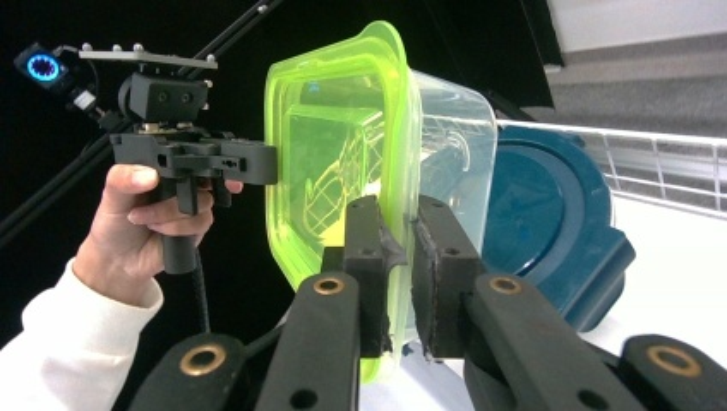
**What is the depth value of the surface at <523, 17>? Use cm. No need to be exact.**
117

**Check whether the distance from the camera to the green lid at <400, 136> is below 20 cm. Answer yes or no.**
Yes.

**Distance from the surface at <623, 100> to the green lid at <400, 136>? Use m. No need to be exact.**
1.75

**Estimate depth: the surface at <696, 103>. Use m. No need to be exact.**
1.26

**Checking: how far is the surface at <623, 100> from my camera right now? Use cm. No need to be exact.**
146

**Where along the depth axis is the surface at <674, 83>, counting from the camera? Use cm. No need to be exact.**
137

